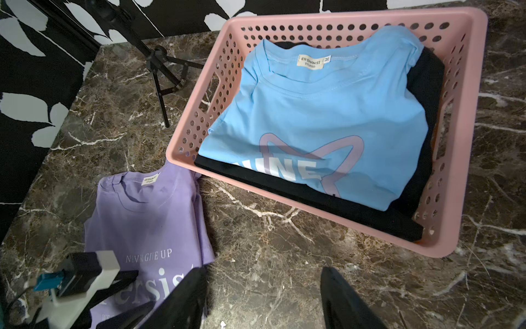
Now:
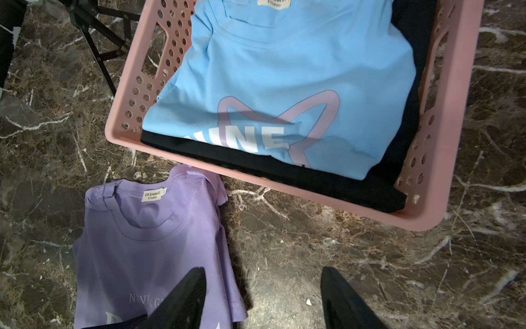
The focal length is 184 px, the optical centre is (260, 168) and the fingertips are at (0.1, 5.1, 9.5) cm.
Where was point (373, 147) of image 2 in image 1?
[393, 184]
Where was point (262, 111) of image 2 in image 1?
[296, 147]
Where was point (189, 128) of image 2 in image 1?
[238, 157]
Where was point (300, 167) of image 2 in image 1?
[331, 196]
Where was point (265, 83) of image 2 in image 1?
[300, 125]
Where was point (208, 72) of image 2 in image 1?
[252, 113]
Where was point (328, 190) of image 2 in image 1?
[355, 217]
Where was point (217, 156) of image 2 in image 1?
[260, 181]
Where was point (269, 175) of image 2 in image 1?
[303, 200]
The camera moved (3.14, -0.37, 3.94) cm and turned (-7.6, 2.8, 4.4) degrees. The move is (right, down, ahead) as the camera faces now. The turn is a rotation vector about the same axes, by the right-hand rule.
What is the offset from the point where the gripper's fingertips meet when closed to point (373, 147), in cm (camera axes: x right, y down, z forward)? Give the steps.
In image 1: (393, 184)
Lens distortion: small
With the camera's turn undone = (393, 184) rotated by (7.6, -2.8, -4.4) degrees = (380, 150)
Disparity in x = 380 - 373 = 7 px, too small to triangulate
Depth ≈ 16.5 cm
Right of the camera = (x - centre x) * depth / focal length = (373 - 260) * 16.5 / 184 = 10.1 cm
Down from the camera = (y - centre y) * depth / focal length = (147 - 168) * 16.5 / 184 = -1.9 cm
Offset = (right, down, depth) - fingertips = (10.1, -1.9, 16.5) - (0.1, 5.1, 9.5) = (10.0, -7.0, 7.0) cm
Would the fingertips close on that exact spot? no
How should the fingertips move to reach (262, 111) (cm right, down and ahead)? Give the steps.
In image 1: (296, 147)
Lens distortion: small
With the camera's turn undone = (296, 147) rotated by (7.6, -2.8, -4.4) degrees = (285, 120)
Disparity in x = 285 - 262 = 23 px
Pixels from centre = 285 - 260 = 25 px
Depth = (focal length * move right - pixels from centre * move ahead) / disparity = (184 * 3.14 - 25 * 3.94) / 23 = (577.76 - 98.5) / 23 = 479.26 / 23 = 20.8 cm
Right of the camera ≈ 0.2 cm
Down from the camera ≈ -6.0 cm
Offset = (right, down, depth) - fingertips = (0.2, -6.0, 20.8) - (0.1, 5.1, 9.5) = (0.1, -11.1, 11.3) cm
Would the fingertips close on that exact spot? no
